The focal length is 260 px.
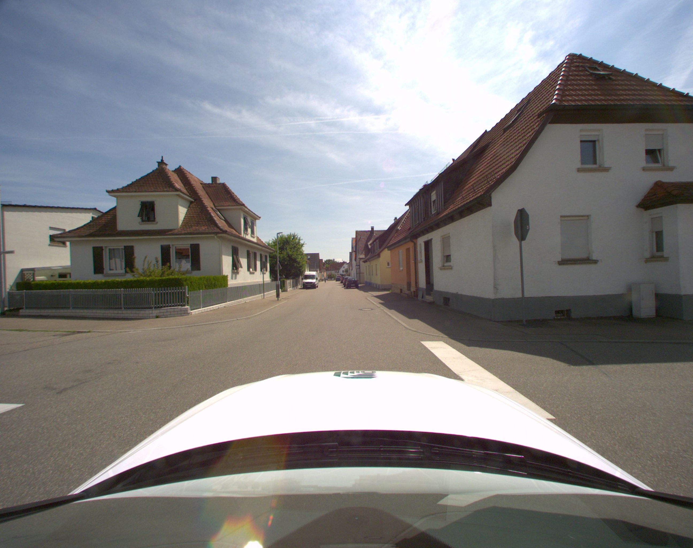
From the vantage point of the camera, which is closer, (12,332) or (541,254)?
(541,254)

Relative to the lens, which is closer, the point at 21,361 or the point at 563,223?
the point at 21,361

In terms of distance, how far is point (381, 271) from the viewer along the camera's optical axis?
92.1 ft

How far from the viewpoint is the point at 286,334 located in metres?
7.05

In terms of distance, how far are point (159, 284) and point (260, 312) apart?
14.2ft

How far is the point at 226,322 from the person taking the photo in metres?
9.56

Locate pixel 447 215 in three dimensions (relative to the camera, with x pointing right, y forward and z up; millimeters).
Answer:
(3681, 9933, 2146)

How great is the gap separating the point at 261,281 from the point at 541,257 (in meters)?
21.8

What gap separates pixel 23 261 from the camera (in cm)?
1722

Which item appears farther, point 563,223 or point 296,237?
point 296,237

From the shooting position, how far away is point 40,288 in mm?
12741

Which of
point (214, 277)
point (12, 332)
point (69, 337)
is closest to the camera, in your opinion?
point (69, 337)

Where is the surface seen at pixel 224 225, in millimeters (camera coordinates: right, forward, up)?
(-8920, 18304, 3233)

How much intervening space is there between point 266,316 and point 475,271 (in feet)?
26.8

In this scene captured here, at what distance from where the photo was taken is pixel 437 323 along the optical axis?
7.90m

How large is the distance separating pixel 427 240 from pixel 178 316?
1199 centimetres

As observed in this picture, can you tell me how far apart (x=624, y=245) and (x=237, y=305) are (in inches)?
671

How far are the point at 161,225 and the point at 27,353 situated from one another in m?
12.3

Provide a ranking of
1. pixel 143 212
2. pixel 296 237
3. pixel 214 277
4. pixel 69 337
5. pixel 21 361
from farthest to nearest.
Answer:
pixel 296 237, pixel 143 212, pixel 214 277, pixel 69 337, pixel 21 361

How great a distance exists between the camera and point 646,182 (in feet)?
26.7

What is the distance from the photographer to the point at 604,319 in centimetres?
758

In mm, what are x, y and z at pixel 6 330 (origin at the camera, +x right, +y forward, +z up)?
(-12575, 9448, -2070)

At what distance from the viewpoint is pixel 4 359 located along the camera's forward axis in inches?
210
